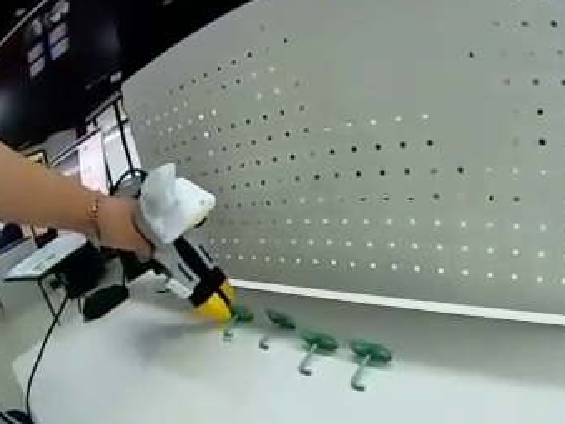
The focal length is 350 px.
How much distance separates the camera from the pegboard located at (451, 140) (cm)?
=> 28.5 centimeters
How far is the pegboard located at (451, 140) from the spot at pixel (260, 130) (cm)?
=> 21.5 centimeters
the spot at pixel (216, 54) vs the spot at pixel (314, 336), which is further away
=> The spot at pixel (216, 54)
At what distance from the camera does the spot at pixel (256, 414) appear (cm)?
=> 26.1 centimeters
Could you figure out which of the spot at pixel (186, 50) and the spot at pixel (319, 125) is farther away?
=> The spot at pixel (186, 50)
